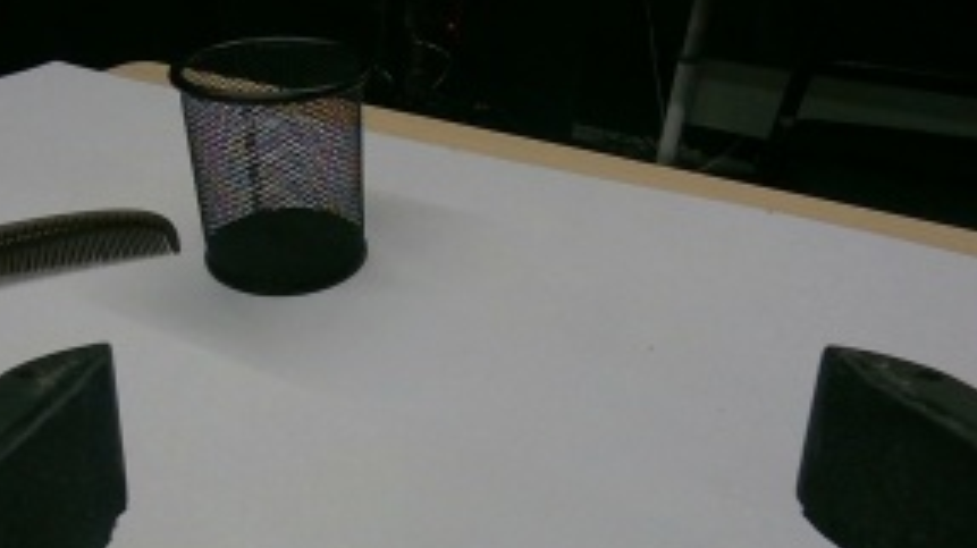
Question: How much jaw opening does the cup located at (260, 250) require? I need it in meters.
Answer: 0.076 m

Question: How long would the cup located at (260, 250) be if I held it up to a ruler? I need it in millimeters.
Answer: 127 mm

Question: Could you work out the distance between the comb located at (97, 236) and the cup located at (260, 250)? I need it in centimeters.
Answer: 10.8 cm

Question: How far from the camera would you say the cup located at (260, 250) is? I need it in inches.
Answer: 13.4 in

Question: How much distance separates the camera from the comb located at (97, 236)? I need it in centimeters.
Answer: 39.1 cm

